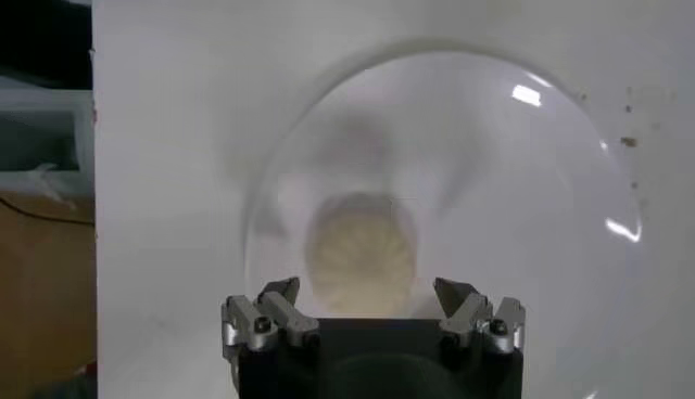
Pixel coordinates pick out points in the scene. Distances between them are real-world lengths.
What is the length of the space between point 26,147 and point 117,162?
2.243 feet

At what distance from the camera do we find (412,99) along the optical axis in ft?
0.910

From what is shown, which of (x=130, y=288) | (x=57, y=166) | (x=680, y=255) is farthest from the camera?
(x=57, y=166)

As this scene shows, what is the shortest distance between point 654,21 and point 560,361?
0.311 meters

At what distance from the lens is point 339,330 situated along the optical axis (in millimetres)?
159

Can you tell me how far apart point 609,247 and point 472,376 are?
0.799 feet

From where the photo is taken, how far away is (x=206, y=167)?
274 millimetres

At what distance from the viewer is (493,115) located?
0.946ft

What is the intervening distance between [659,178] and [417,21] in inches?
10.11

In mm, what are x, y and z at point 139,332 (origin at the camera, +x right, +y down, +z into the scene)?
(-161, 100, 268)

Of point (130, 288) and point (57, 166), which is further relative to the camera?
point (57, 166)

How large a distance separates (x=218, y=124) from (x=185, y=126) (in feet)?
0.083

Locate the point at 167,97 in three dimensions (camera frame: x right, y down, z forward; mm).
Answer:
(-141, -80, 271)

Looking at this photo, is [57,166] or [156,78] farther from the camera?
[57,166]

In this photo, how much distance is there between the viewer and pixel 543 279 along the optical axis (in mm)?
299

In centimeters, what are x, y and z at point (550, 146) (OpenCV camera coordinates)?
(16.6, -4.5, 29.6)

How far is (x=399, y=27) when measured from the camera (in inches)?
11.40

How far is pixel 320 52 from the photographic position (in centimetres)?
28.3

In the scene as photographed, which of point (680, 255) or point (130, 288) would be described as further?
point (680, 255)

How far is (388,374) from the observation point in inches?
5.09

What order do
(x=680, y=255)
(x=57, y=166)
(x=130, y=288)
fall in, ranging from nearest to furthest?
(x=130, y=288)
(x=680, y=255)
(x=57, y=166)

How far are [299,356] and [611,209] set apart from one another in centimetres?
29.4

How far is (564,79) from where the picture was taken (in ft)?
1.000
